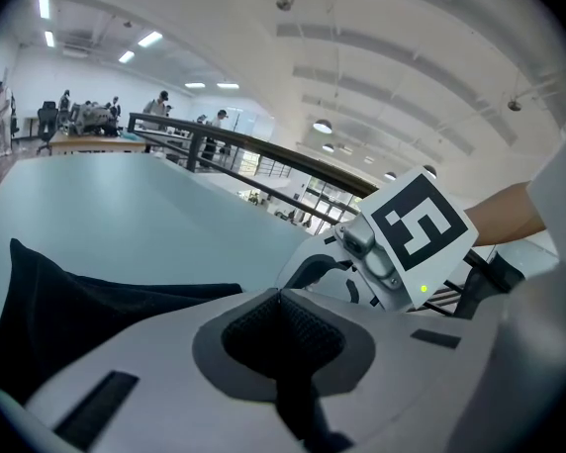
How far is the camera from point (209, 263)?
0.261 m

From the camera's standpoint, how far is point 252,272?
29.0cm

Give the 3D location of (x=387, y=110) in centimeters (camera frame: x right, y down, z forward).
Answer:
(308.4, -329.6, 309.1)

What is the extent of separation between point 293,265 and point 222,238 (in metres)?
0.227

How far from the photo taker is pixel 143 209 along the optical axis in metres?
0.289

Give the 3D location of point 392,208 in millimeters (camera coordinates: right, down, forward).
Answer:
(87, -13, 104)

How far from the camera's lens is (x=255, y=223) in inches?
19.06

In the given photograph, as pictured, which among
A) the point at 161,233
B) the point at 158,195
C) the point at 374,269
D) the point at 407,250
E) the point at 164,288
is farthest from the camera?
the point at 158,195

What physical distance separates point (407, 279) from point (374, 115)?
5777 millimetres

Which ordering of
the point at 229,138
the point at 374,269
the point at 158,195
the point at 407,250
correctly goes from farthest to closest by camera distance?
the point at 229,138, the point at 158,195, the point at 374,269, the point at 407,250

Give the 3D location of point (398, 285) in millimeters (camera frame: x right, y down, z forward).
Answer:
(95, 50, 104)

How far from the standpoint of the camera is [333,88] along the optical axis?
10.522 ft

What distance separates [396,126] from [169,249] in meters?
6.052

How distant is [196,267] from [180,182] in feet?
1.476

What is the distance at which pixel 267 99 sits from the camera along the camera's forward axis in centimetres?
324.5

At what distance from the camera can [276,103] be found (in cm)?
361.5

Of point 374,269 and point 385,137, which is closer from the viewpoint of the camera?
point 374,269

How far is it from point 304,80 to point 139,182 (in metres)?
5.262

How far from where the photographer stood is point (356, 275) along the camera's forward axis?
0.435 feet

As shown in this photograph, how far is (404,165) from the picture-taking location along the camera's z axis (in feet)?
15.860

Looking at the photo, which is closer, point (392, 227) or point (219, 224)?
point (392, 227)

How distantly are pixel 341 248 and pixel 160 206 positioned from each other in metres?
0.438

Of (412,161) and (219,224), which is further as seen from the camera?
(412,161)
